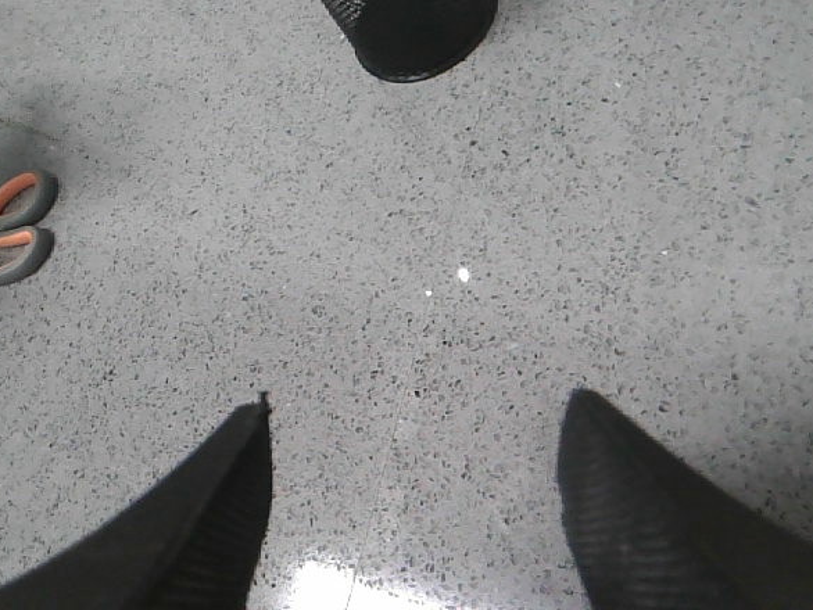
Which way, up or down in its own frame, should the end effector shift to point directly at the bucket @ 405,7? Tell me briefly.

It's up in the gripper's frame.

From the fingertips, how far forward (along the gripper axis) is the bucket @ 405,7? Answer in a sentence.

Only counting the approach direction, the bucket @ 405,7 is forward of the fingertip plane by 24.5 centimetres.

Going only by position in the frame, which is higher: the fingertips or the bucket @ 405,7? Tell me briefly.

In the frame, the bucket @ 405,7 appears higher than the fingertips.

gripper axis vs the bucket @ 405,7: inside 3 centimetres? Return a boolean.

false

